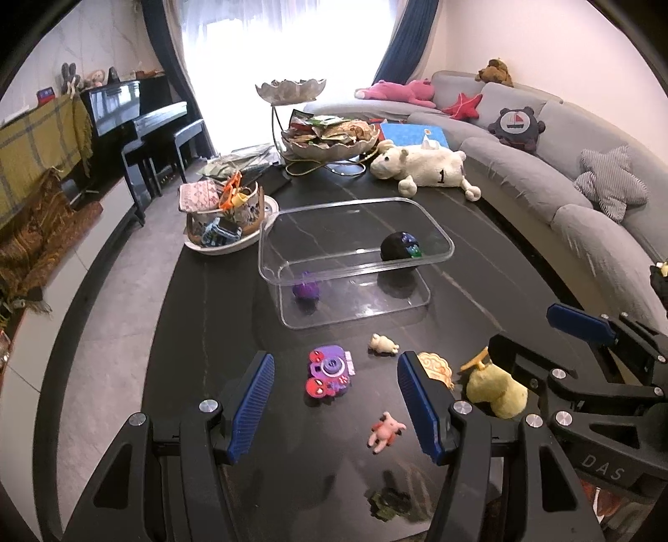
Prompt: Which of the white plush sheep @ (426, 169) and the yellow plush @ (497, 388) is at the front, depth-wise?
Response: the yellow plush

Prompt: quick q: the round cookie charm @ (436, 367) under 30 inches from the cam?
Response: yes

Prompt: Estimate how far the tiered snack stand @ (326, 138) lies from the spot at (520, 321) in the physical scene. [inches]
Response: 23.2 inches

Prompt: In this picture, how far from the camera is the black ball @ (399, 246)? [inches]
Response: 13.8 inches

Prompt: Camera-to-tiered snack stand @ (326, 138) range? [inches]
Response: 22.6 inches

